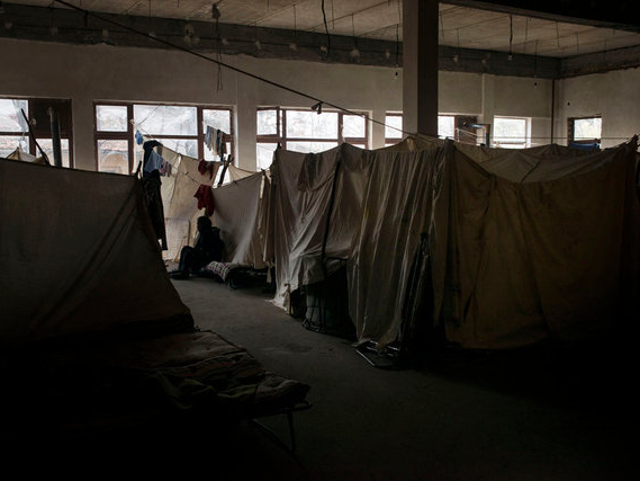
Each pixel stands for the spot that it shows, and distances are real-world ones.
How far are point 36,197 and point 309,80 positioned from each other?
26.5ft

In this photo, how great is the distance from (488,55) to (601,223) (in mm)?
8810

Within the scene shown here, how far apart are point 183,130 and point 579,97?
338 inches

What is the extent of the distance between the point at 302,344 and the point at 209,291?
2.69 metres

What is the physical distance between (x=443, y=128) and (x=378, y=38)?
2.47 metres

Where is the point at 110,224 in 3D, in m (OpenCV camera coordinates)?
(-1.44, -0.11, 4.24)

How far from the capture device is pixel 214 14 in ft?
31.6

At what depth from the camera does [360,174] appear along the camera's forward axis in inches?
231

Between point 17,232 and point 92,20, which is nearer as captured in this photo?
point 17,232

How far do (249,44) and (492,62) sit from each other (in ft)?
17.8

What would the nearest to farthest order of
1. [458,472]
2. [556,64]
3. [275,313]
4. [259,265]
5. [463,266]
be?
[458,472], [463,266], [275,313], [259,265], [556,64]

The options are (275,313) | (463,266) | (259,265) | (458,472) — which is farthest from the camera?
(259,265)

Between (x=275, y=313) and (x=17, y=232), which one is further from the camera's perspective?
(x=275, y=313)

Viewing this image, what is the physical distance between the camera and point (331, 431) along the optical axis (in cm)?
355

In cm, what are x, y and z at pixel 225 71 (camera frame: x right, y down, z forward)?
(-164, -292, 1072)

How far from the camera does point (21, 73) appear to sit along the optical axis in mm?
9306

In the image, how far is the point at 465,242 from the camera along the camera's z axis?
486 cm

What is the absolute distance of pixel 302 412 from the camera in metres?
3.83

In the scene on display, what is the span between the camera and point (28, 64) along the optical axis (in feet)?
30.7

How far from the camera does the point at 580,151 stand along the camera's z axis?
5907 millimetres

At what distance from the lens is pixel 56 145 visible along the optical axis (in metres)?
7.59

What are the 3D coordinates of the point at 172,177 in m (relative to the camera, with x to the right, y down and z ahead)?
(-2.33, -0.99, 9.75)

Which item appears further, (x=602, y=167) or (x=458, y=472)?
(x=602, y=167)
